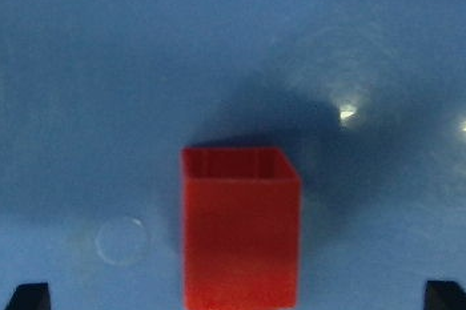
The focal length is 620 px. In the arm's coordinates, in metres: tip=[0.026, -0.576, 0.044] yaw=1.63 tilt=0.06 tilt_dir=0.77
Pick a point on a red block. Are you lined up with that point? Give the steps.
Red block: at (241, 242)
Going straight down, the gripper lands at: (238, 283)
Offset right in the image ≈ 0.002 m
Offset up in the image ≈ 0.012 m
Image right, in the arm's axes = (cos(yaw), sin(yaw)) = (cos(1.63), sin(1.63)) = (-0.059, 0.998)
Image up, in the arm's axes = (-sin(yaw), cos(yaw)) = (-0.998, -0.059)
Move = offset right · image right + offset up · image up = 0.002 · (-0.059, 0.998) + 0.012 · (-0.998, -0.059) = (-0.012, 0.001) m
New position = tip + move = (0.026, -0.576) + (-0.012, 0.001) = (0.014, -0.575) m
Distance to move = √((-0.012)² + 0.001²) = 0.012 m
Lined up (within 0.02 m)? 0.012 < 0.02, so yes
